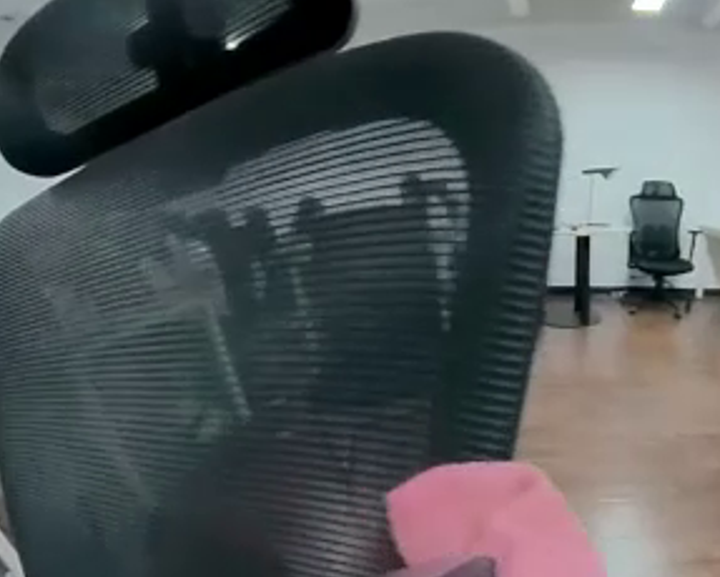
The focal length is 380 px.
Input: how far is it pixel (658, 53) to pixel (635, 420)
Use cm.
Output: 321 centimetres
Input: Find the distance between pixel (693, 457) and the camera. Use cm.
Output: 94 centimetres
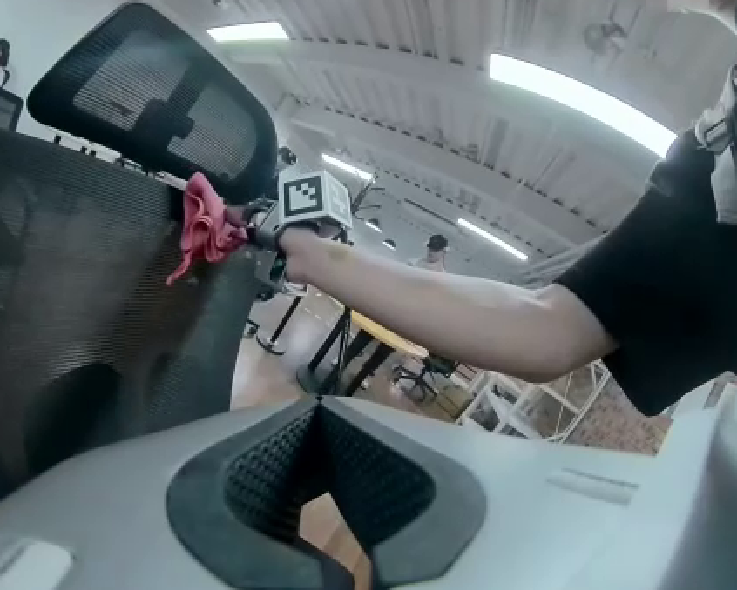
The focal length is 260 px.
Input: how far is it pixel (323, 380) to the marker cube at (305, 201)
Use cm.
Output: 208 centimetres
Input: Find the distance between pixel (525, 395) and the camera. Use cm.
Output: 214 centimetres
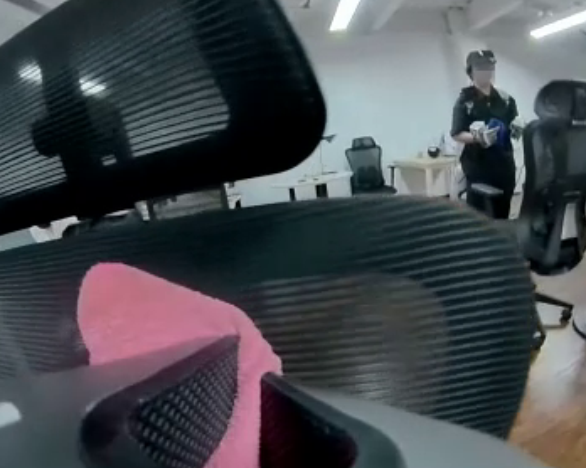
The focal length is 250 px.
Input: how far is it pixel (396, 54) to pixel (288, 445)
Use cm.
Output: 417 centimetres
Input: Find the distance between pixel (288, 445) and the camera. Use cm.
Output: 9 centimetres
